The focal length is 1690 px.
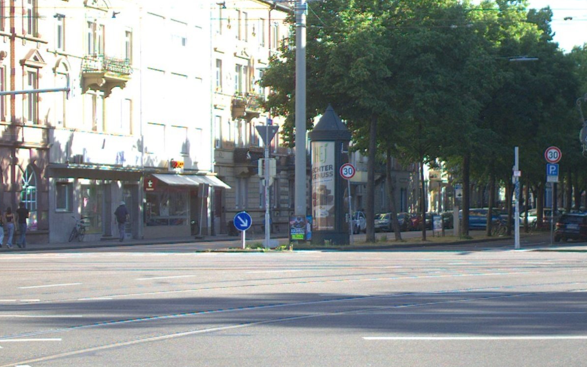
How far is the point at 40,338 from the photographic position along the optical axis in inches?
656

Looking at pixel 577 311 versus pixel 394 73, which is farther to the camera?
pixel 394 73

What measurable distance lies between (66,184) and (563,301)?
5618 cm

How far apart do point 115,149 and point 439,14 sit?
18.4m

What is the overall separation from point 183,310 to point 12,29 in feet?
175

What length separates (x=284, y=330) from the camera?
17.6m

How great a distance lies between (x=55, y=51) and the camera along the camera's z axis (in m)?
75.4

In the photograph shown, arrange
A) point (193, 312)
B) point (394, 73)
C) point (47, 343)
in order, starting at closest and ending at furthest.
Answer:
point (47, 343), point (193, 312), point (394, 73)

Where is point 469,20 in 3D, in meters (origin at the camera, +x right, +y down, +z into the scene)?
(7.21, -6.63, 69.26)

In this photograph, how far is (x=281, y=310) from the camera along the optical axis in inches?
811

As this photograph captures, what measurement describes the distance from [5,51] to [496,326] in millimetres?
55096

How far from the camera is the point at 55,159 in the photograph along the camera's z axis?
7585cm

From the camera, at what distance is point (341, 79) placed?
6825 cm

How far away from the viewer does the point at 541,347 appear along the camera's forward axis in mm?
16183

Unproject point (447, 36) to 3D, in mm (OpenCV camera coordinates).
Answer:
(6243, -5903, 68471)

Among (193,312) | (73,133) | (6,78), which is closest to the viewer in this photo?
(193,312)

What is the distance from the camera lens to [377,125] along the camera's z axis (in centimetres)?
7492

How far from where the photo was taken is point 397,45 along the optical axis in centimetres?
6611

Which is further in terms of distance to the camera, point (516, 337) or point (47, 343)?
point (516, 337)

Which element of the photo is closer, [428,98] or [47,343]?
[47,343]

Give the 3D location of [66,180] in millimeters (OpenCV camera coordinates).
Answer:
(-10299, -160, 76830)

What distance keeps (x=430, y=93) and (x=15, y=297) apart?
46024 millimetres

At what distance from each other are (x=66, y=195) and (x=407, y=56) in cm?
1787
